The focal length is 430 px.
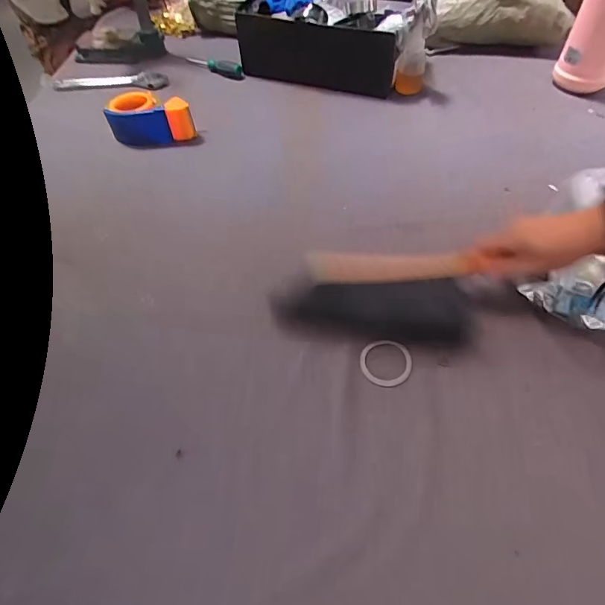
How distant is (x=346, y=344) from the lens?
0.50m

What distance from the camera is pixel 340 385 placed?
47.3cm

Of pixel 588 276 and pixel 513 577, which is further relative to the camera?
pixel 588 276

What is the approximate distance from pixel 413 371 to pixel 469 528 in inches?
6.22

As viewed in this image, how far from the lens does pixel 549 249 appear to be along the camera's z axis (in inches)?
18.14

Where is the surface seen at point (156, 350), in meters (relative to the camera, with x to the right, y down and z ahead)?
(-0.173, 0.057, 0.512)

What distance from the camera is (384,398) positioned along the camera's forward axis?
18.11 inches

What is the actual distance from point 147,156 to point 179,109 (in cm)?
10.2

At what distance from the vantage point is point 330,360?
0.49 metres

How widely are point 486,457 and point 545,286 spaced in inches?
8.98

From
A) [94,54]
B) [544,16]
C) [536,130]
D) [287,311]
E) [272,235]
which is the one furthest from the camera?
[94,54]

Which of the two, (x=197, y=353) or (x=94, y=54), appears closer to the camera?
(x=197, y=353)

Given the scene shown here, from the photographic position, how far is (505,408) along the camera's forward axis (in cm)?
44.4

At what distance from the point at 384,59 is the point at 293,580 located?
2.848ft

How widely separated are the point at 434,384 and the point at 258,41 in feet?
2.68

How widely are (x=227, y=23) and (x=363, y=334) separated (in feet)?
3.47

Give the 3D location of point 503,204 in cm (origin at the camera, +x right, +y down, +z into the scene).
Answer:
(29.8, -14.5, 63.9)

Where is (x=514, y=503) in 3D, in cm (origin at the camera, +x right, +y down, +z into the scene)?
(19.0, 18.0, 38.6)

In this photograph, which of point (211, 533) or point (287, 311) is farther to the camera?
point (287, 311)

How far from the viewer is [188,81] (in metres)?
1.00

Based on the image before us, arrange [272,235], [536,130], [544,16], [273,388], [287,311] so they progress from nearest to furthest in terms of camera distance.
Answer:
[273,388], [287,311], [272,235], [536,130], [544,16]

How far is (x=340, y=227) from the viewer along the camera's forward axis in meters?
0.64

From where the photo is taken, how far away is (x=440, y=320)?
1.595ft
